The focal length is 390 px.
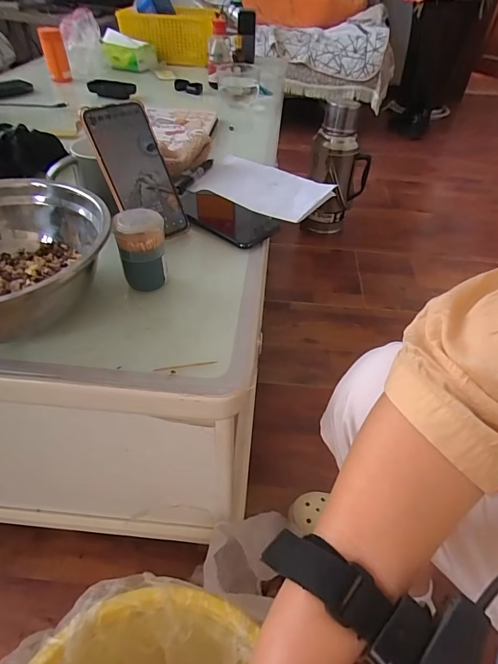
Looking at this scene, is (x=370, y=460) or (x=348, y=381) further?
(x=348, y=381)

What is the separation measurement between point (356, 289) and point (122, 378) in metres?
0.961

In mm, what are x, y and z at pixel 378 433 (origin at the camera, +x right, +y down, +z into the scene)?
(80, 63, 240)

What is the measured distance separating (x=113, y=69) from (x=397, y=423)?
1.269 meters

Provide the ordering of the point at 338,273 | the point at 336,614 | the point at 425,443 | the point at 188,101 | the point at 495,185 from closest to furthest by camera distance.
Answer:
the point at 336,614 → the point at 425,443 → the point at 188,101 → the point at 338,273 → the point at 495,185

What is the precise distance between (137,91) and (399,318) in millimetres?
898

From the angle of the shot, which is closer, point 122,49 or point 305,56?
point 122,49

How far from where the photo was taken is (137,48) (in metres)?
1.080

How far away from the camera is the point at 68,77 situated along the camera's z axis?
1.032m

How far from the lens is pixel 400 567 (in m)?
0.207

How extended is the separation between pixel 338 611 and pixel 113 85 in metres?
1.078

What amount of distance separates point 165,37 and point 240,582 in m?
1.395

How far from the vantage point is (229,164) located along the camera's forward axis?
26.19 inches

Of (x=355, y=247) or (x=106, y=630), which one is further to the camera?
(x=355, y=247)

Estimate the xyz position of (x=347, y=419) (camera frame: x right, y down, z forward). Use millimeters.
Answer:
(83, 74, 326)

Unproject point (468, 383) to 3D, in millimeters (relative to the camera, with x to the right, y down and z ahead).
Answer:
(125, 29, 222)

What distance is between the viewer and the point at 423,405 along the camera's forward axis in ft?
0.756

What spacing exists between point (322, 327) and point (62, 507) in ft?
2.395

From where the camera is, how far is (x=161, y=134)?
0.726 m

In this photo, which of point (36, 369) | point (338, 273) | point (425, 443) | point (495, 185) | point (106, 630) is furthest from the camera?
point (495, 185)

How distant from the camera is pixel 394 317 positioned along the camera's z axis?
1.091 m

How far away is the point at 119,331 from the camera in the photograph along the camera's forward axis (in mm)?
369

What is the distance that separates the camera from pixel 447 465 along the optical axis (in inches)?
8.74
